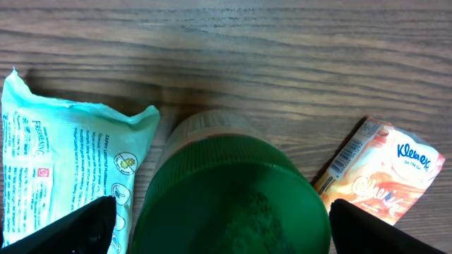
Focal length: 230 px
Prompt: How far to go forward till I'm level with the soft green packet? Tell me briefly.
Response: Approximately 2.9 centimeters.

Prompt: The soft green packet, relative to the gripper: left side or right side? Answer in a sentence.
Response: For the soft green packet, it's left.

Prompt: How far do the fingertips need to slide left or right to match up with the barcode located at (x=349, y=152)? Answer in a sentence.
Response: I'd say 8.3 centimeters right.

Prompt: Tell me the along-axis distance from the gripper's tips to the barcode located at (x=349, y=152). Tell me briefly.
Response: About 5.9 centimeters.

Prompt: How far above or below the gripper's pointing line does the soft green packet sit in the in-hand camera? Answer in a sentence.
Response: The soft green packet is 1.4 centimeters up.

